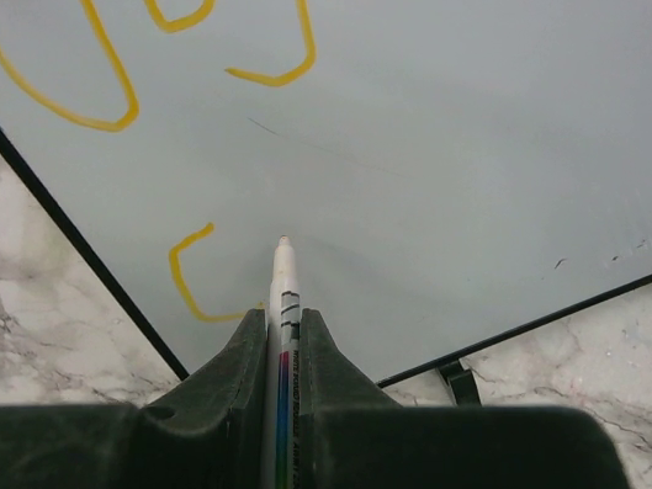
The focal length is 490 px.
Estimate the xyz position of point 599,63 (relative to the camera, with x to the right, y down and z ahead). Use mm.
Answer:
(108, -72, 196)

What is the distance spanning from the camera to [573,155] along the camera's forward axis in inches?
8.58

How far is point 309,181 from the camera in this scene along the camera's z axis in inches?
7.79

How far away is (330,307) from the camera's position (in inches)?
9.18

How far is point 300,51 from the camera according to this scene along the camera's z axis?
17.0cm

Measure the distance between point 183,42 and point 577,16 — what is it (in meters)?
0.14

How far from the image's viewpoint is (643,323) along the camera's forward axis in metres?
0.28

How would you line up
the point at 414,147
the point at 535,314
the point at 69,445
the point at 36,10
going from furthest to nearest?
the point at 535,314 → the point at 414,147 → the point at 36,10 → the point at 69,445

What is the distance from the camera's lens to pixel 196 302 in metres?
0.22

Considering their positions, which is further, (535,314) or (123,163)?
(535,314)

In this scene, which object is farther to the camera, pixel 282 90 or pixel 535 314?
pixel 535 314

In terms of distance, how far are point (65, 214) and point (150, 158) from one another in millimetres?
42

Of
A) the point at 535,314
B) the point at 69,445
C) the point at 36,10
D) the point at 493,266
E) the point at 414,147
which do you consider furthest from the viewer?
the point at 535,314

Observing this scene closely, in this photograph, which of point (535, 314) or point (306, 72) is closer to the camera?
point (306, 72)

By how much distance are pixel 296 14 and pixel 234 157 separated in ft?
0.18

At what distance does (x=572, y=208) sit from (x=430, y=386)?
0.421 ft

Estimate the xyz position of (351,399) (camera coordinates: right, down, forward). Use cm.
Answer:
(0.4, 2.7, 8.2)

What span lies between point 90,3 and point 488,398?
0.890 ft

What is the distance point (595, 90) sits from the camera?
0.664ft

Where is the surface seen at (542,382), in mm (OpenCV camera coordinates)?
(125, 80, 281)

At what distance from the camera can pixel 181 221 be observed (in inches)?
7.67

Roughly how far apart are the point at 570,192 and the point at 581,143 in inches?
0.95

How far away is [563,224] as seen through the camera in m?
0.24
